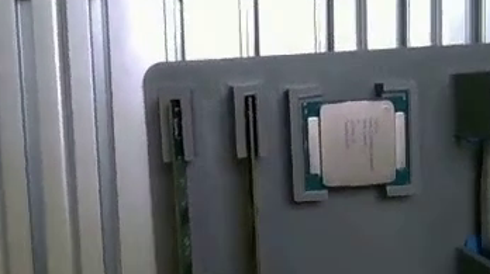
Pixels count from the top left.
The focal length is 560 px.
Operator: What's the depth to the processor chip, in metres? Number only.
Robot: 0.28
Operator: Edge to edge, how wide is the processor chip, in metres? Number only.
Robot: 0.04
